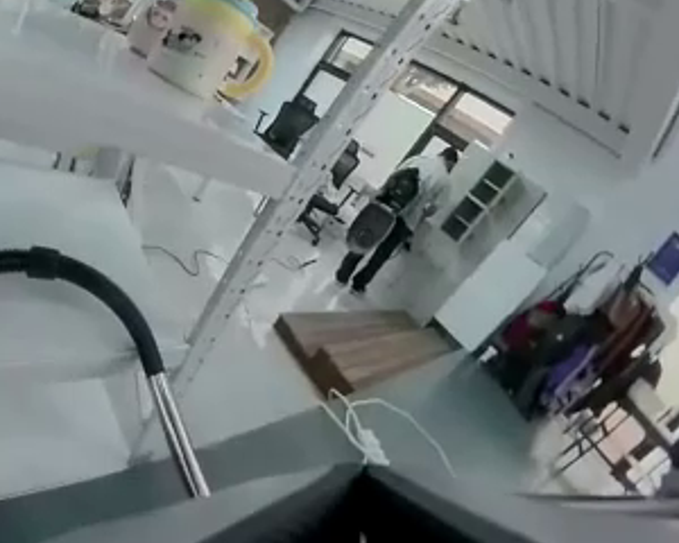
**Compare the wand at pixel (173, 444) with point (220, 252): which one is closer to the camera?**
wand at pixel (173, 444)

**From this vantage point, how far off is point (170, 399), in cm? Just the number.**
48

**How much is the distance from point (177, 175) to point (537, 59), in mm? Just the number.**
3630

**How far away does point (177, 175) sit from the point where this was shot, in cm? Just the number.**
289

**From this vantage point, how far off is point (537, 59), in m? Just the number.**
2.85

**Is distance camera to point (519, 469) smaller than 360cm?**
yes

